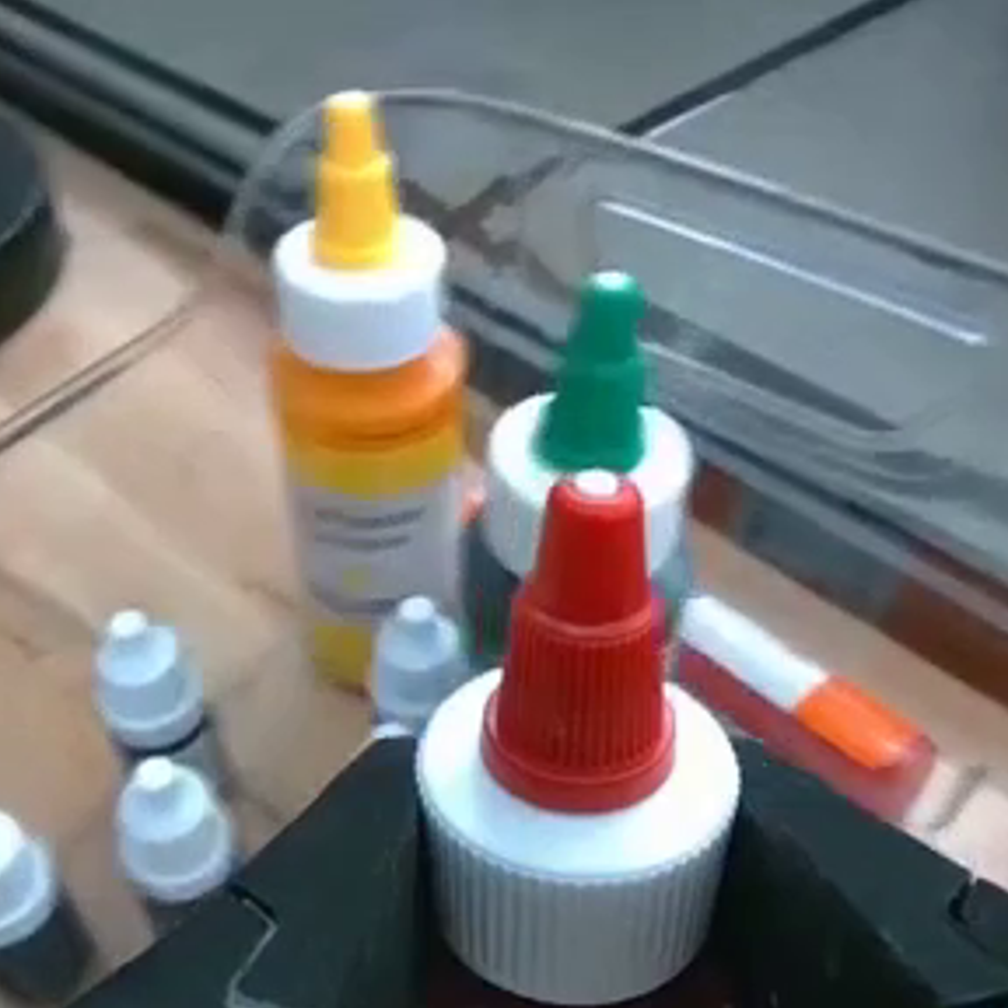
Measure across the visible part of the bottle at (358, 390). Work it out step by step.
Actual span ≈ 3.2 cm
Edges: (274, 390), (463, 390)
Span in pixels = 463 − 274 = 189 px
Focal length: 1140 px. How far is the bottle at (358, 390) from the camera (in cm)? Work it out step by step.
Distance = focal length × actual span / span in pixels = 1140 × 3.2 / 189 = 19.3 cm
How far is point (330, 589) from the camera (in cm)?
22.3
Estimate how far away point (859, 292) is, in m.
0.197
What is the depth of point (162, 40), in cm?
249.1
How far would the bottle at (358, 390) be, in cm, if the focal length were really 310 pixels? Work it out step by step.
Distance = focal length × actual span / span in pixels = 310 × 3.2 / 189 = 5.2 cm
